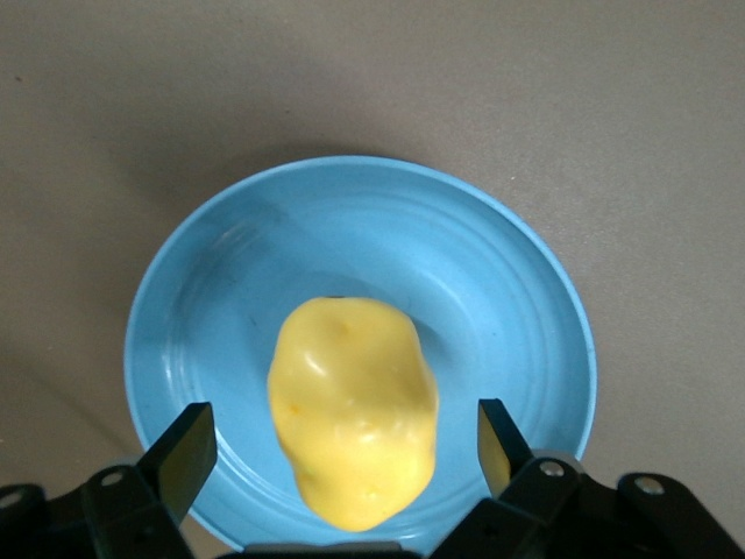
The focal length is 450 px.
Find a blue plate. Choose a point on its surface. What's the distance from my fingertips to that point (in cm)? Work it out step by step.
Where the fingertips would meet: at (345, 445), depth ≈ 16.4 cm
Blue plate: at (394, 232), depth ≈ 17.7 cm
Forward = object depth - fingertip depth = 17.7 - 16.4 = 1.3 cm
Right of the fingertips ≈ 1.8 cm
Down from the fingertips ≈ -7.9 cm
Total distance = √(forward² + right² + down²) = √(1.3² + 1.8² + (-7.9)²) = 8.2 cm
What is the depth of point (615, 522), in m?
0.097
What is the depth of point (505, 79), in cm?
17.5
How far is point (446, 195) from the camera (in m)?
0.166
